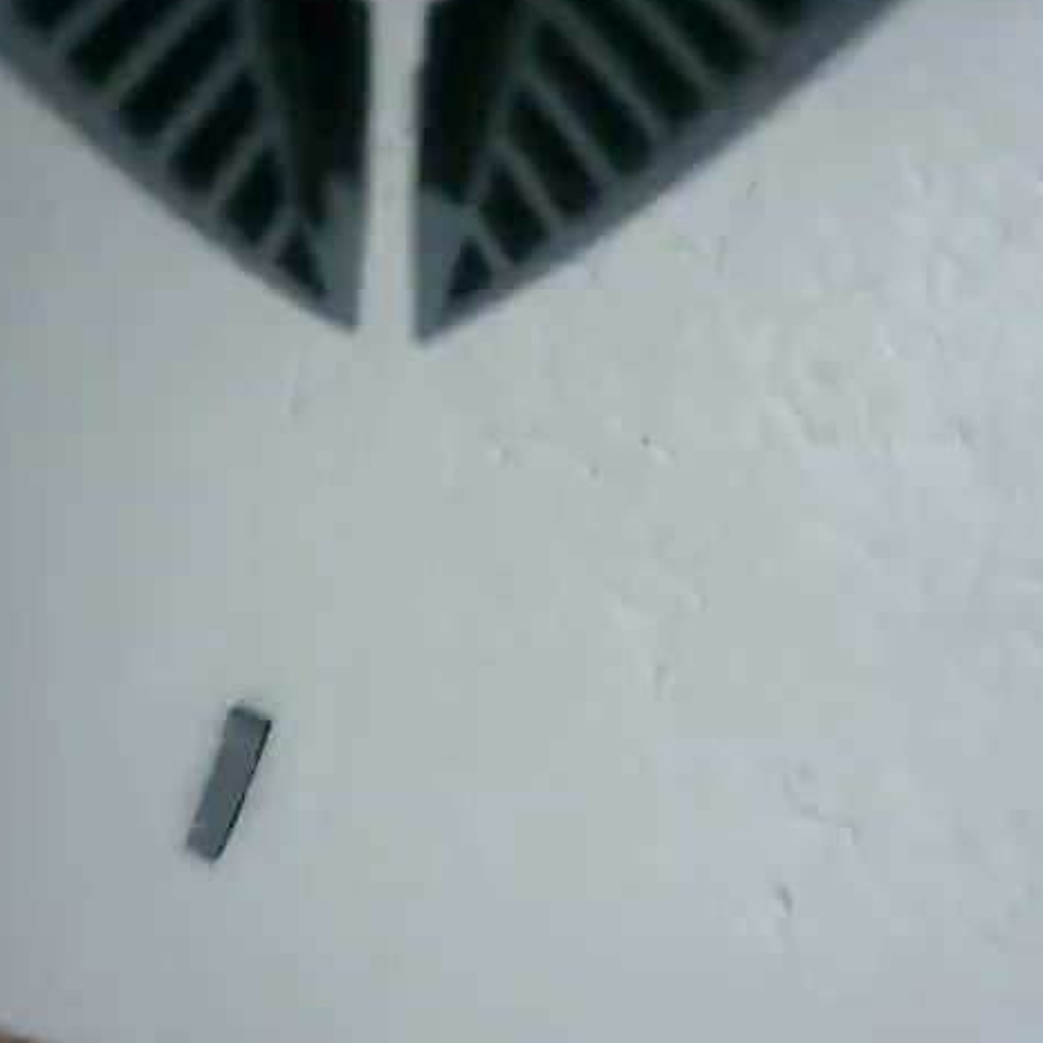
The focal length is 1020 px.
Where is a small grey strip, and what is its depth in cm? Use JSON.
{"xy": [225, 781], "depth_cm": 31.2}
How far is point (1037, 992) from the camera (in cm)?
29.8
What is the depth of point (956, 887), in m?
0.306
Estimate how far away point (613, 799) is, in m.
0.312
